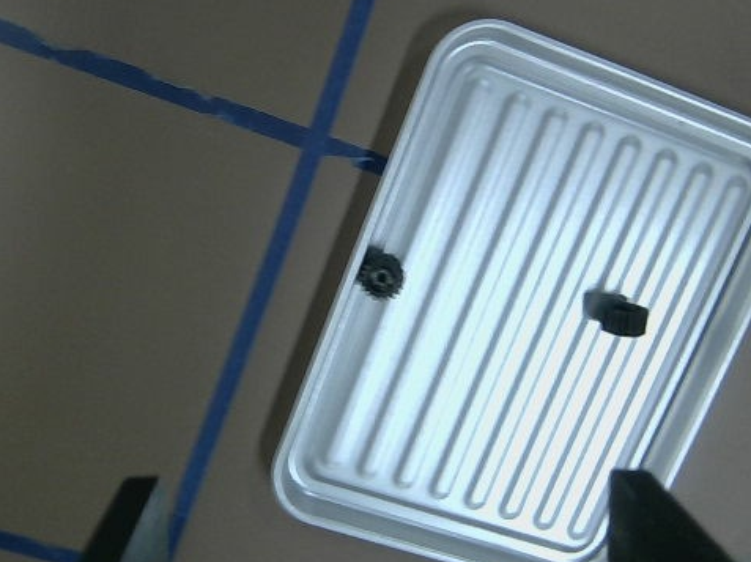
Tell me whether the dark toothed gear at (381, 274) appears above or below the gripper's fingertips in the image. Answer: above
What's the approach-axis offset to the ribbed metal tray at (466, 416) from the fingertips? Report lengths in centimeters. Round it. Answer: 21 centimeters
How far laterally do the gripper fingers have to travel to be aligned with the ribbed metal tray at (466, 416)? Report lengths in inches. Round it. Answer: right by 2 inches
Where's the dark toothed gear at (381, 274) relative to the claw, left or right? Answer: right
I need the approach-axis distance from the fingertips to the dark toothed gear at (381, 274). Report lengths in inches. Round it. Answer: 7 inches
